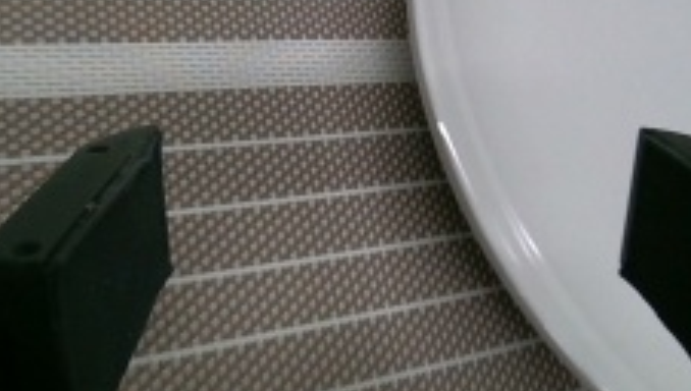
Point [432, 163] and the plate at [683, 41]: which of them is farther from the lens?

the plate at [683, 41]

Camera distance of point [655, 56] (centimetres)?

approx. 19cm

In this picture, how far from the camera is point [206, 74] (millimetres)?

approx. 137mm

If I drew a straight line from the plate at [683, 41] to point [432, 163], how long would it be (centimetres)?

approx. 10cm

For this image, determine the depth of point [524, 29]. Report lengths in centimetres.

approx. 17cm

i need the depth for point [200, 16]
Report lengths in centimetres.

approx. 14cm

